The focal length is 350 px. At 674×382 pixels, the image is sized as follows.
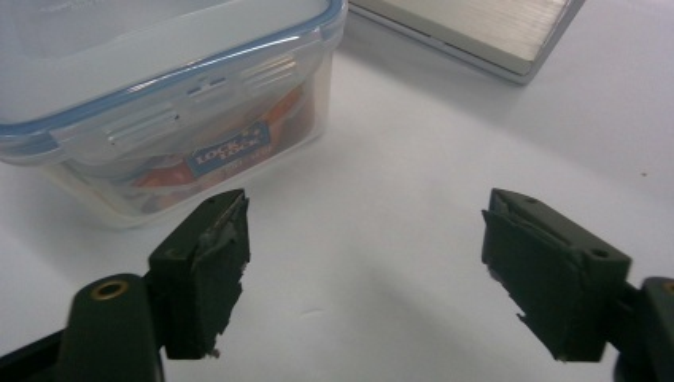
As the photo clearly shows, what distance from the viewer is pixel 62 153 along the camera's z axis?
9.2 centimetres

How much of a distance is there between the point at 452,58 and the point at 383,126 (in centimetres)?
7.3

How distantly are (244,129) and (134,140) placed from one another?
47 mm

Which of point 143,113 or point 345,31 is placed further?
point 345,31

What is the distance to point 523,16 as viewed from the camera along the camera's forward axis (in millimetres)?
212

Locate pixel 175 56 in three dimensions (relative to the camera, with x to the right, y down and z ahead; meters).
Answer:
(-0.096, -0.080, 0.205)

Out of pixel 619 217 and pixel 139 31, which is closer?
pixel 619 217

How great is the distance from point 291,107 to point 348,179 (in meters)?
0.04

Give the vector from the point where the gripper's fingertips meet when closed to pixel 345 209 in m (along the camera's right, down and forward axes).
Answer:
(-0.005, 0.002, 0.044)

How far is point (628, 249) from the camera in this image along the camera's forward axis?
0.15 metres

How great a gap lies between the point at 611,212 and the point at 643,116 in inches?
2.98

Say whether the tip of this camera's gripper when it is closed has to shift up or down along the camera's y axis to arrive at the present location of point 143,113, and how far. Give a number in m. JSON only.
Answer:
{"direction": "up", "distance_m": 0.029}

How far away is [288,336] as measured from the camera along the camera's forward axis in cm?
12.8

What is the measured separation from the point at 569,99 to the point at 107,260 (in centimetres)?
25.1

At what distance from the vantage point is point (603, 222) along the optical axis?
159 mm

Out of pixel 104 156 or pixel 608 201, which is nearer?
pixel 104 156

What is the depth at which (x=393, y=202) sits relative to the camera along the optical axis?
159 mm

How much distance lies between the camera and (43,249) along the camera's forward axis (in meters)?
0.14

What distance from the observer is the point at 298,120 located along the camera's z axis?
0.526ft

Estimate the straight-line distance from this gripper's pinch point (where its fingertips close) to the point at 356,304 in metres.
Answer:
0.04

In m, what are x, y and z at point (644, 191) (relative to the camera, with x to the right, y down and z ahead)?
(0.152, 0.001, 0.169)

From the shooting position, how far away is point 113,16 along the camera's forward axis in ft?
0.74

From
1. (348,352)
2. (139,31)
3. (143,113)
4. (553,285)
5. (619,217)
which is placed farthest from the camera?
(139,31)

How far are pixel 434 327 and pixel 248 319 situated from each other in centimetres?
7.1

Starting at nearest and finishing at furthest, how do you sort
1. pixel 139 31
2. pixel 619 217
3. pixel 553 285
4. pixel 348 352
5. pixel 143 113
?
pixel 553 285
pixel 143 113
pixel 348 352
pixel 619 217
pixel 139 31

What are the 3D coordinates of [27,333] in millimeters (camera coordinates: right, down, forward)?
(-115, 53, 128)

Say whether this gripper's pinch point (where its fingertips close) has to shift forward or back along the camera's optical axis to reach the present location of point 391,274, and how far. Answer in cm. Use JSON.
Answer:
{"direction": "forward", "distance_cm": 2.9}
